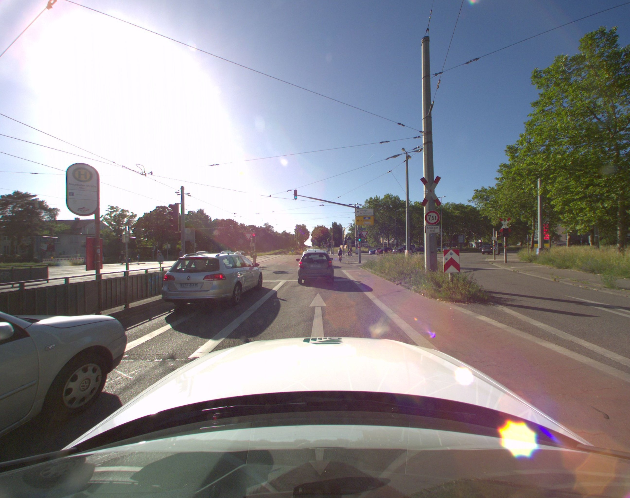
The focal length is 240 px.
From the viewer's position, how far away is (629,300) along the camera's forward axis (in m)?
6.79

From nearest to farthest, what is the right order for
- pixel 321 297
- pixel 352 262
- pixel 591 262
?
pixel 321 297
pixel 591 262
pixel 352 262

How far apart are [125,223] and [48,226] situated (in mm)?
18370

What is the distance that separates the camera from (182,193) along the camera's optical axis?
9309mm

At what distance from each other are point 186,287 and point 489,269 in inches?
721

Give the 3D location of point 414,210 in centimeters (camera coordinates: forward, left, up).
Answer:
(7379, -2983, 1144)

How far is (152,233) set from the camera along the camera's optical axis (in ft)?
187

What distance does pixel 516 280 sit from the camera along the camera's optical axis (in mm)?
11116

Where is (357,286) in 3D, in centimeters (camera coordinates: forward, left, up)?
(972, -156, -159)

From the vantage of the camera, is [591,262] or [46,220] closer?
[591,262]

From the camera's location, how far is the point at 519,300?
6.98 meters

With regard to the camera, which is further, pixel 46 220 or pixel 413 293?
pixel 46 220

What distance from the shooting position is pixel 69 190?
531 centimetres

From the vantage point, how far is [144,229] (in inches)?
2237

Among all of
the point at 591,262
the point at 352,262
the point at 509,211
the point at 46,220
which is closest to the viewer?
the point at 591,262

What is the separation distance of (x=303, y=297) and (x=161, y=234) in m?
67.6

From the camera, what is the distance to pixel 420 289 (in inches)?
326

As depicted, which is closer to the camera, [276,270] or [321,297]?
[321,297]

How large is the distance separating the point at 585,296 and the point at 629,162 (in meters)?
17.0

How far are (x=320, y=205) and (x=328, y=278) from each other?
12.6m

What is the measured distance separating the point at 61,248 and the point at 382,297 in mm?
84495

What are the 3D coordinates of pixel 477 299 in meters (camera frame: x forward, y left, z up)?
(6.79, -4.54, -1.48)

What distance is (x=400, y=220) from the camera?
70062 millimetres
